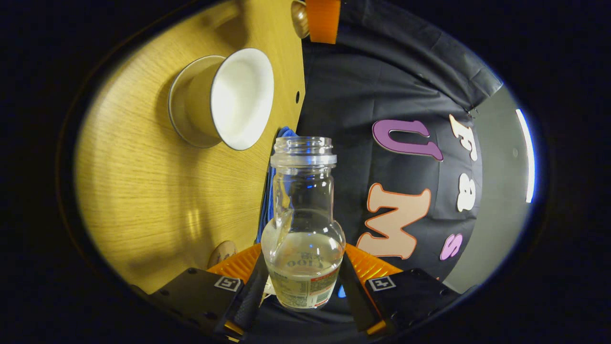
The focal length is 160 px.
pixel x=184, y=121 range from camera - 8.8 cm
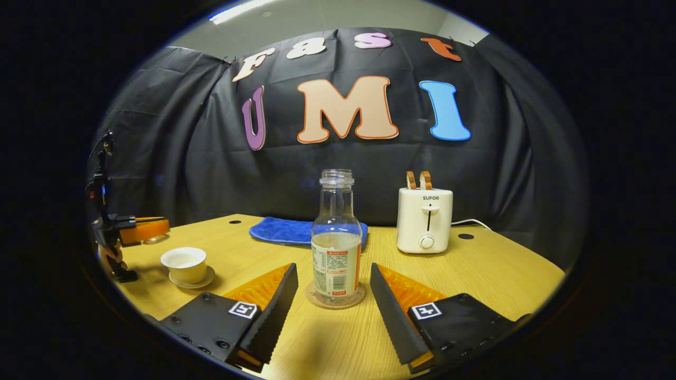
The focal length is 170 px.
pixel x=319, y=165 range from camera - 62.8 cm
